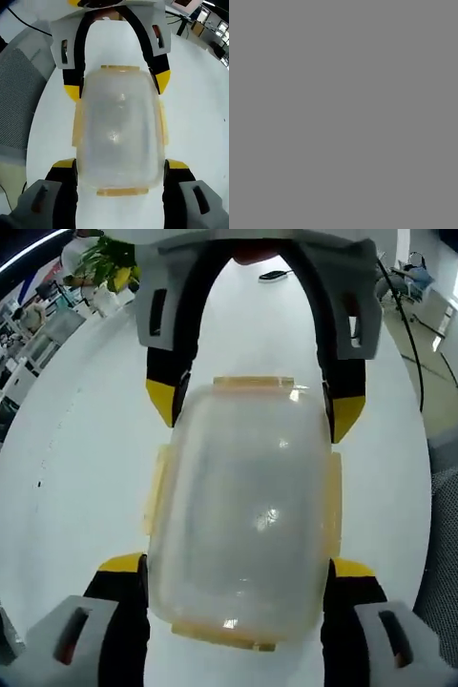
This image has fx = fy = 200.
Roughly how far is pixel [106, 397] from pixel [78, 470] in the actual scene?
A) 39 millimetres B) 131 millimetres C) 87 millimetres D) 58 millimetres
B
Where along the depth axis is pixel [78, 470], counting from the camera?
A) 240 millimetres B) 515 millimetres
A
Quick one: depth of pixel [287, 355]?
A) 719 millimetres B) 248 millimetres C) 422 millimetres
B
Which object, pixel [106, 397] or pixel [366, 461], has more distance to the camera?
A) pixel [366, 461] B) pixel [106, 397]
B
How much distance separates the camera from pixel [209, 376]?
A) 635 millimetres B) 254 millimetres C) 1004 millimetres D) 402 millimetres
B
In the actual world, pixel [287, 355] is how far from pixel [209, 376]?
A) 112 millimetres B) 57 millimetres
A
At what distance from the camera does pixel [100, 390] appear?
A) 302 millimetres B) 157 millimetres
A
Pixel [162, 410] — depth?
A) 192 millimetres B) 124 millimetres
B
